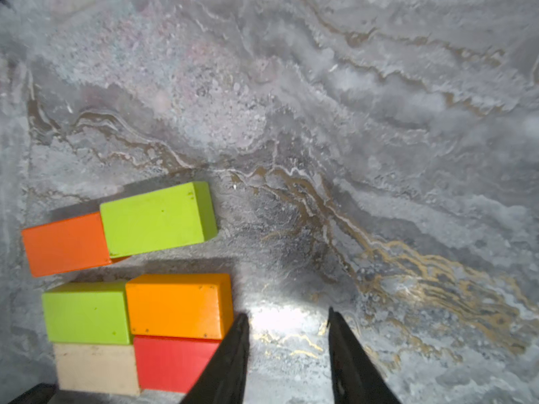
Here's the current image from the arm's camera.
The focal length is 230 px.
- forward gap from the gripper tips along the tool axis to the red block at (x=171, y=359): 11 millimeters
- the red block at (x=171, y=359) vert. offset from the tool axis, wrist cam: down: 43 millimeters
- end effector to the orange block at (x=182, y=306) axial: 21 millimeters
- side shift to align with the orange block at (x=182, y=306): left: 58 millimeters
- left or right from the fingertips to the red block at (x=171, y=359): left
